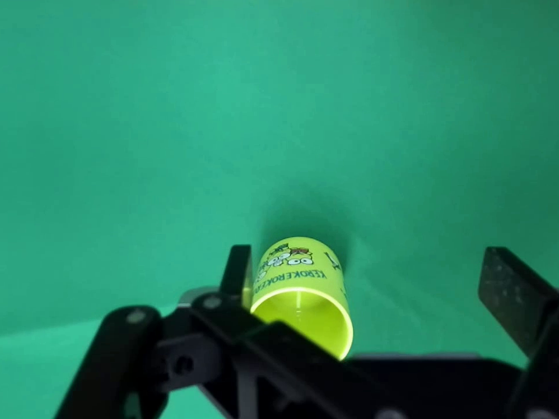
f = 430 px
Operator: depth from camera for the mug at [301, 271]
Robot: I'd estimate 14 in.
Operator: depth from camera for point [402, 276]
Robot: I'd estimate 16 in.
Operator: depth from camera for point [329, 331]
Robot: I'd estimate 15 in.
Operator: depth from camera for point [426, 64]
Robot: I'd estimate 14 in.
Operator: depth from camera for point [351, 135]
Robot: I'd estimate 15 in.
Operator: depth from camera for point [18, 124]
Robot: I'd estimate 15 in.
